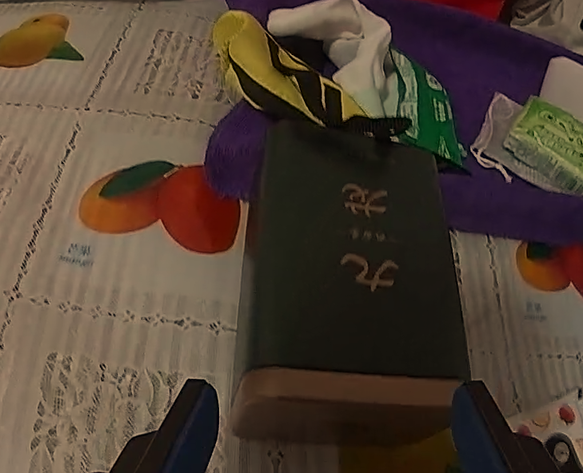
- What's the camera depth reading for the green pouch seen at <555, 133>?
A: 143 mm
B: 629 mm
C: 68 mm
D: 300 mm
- D: 300 mm
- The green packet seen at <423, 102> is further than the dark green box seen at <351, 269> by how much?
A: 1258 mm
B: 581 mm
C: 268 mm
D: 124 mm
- D: 124 mm
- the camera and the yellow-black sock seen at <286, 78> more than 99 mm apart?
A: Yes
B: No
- A: Yes
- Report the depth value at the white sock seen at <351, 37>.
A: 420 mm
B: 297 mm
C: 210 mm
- B: 297 mm
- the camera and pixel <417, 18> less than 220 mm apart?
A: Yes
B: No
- B: No
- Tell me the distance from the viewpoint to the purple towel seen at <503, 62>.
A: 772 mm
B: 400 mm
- B: 400 mm
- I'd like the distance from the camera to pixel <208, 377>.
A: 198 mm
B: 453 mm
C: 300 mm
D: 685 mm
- A: 198 mm
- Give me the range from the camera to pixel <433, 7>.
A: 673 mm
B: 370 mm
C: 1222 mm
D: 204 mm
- B: 370 mm
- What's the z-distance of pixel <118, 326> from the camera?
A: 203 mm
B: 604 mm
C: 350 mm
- A: 203 mm
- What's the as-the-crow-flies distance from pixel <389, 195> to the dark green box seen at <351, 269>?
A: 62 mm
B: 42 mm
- B: 42 mm
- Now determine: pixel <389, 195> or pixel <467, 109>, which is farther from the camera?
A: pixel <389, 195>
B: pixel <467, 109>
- B: pixel <467, 109>
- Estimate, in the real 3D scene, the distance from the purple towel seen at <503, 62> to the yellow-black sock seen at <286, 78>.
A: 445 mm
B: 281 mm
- B: 281 mm
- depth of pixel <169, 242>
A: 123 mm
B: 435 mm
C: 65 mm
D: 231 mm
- D: 231 mm
